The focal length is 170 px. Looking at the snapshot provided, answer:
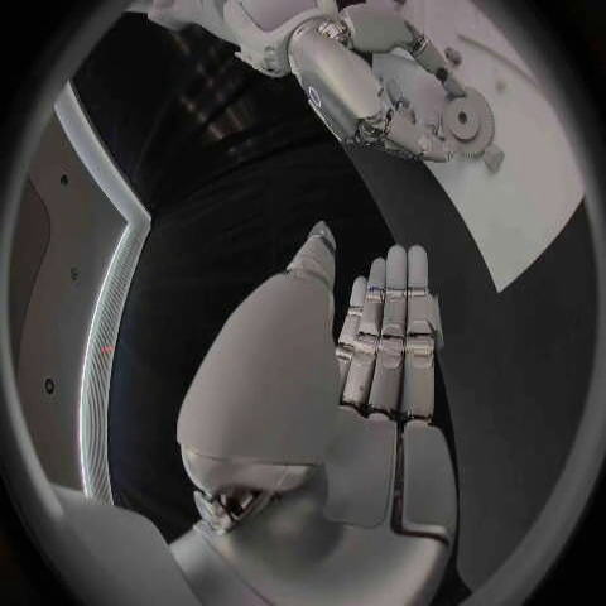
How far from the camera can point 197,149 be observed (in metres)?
1.223

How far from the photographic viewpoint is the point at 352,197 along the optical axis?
3.221ft

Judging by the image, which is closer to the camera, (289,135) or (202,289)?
(202,289)

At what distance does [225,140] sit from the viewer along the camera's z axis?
1242mm

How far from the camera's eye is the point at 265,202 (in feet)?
3.550

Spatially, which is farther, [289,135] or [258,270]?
[289,135]

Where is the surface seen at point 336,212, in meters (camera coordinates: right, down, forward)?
(0.173, -0.429, 0.944)

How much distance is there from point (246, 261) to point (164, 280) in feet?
2.242

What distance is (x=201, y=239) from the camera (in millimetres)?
1066

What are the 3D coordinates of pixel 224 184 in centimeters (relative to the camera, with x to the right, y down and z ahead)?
(-73.5, -86.2, 131.4)

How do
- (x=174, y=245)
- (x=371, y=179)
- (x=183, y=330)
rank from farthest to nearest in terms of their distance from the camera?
(x=174, y=245), (x=183, y=330), (x=371, y=179)

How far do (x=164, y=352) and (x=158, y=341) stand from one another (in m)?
0.100

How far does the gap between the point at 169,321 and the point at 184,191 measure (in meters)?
1.282

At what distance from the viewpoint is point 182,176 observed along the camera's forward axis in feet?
4.359

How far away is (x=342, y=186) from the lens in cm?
104.0

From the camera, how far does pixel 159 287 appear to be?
96.8cm

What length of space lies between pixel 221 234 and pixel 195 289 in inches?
13.74

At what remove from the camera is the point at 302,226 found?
0.935m

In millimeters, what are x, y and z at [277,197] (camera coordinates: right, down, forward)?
(-198, -584, 1084)

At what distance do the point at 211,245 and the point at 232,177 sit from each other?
0.695 meters

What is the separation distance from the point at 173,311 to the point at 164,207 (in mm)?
1298

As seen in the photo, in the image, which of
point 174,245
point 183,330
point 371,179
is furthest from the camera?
point 174,245

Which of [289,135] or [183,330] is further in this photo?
[289,135]
